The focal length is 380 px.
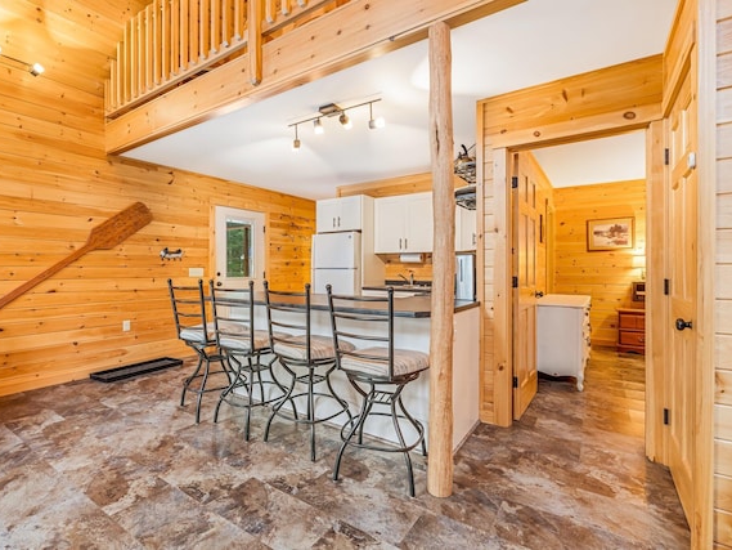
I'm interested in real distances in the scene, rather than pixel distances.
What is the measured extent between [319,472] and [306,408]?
32.8 inches

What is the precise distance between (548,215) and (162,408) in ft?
16.8

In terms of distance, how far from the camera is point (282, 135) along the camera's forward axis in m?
3.58

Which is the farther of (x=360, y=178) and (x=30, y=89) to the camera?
(x=360, y=178)

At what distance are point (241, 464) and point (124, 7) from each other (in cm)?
441

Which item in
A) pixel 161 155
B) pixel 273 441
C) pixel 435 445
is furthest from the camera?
pixel 161 155

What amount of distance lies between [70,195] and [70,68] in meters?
1.20

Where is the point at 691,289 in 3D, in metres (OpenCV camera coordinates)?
(1.40, 0.06, 1.67)

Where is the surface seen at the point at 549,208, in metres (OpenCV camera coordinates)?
(2.60, -0.95, 5.45)

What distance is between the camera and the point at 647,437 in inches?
90.9

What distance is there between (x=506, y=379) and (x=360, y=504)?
1419 millimetres

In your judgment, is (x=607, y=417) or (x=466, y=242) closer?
(x=607, y=417)

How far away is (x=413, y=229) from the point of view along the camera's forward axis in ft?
16.3

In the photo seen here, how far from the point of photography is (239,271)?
5.44m

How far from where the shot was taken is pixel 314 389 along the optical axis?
2823 millimetres

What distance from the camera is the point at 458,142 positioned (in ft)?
13.0

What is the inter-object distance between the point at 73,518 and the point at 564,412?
319cm

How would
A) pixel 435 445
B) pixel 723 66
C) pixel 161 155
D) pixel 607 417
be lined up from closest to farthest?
pixel 723 66 < pixel 435 445 < pixel 607 417 < pixel 161 155

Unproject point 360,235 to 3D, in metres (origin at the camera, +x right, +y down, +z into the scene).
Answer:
(-0.08, -0.55, 5.17)

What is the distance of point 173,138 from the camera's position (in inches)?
139

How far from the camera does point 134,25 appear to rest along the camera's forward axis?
3.56 metres

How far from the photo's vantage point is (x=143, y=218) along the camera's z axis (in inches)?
166

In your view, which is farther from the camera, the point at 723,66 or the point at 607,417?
the point at 607,417
